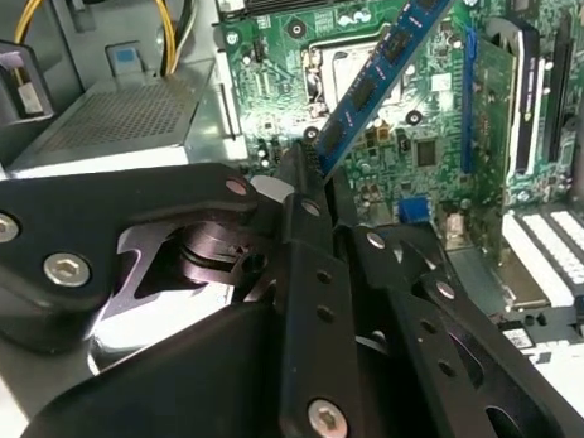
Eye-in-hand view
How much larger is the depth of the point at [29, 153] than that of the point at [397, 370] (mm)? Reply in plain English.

Roughly 147 millimetres farther from the camera.

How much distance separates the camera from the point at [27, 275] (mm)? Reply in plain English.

Approximately 69 millimetres.

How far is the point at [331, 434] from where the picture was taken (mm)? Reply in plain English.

65 millimetres, roughly.

